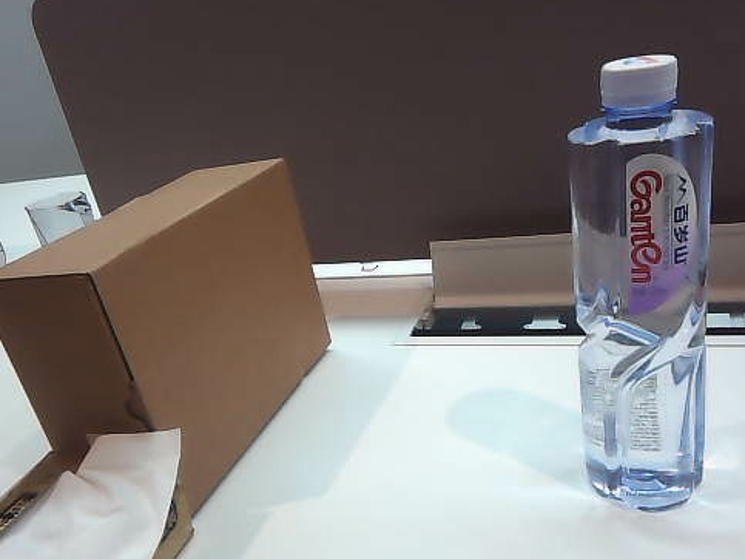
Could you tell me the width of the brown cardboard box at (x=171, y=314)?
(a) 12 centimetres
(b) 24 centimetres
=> (b) 24 centimetres
